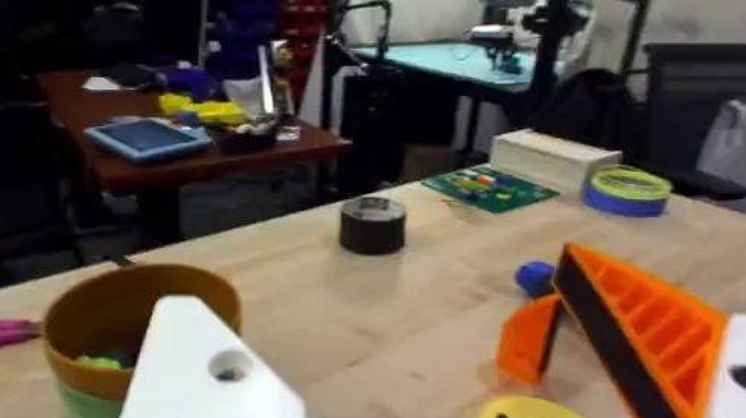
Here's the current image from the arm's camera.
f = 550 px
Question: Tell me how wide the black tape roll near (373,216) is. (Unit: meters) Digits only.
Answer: 0.080

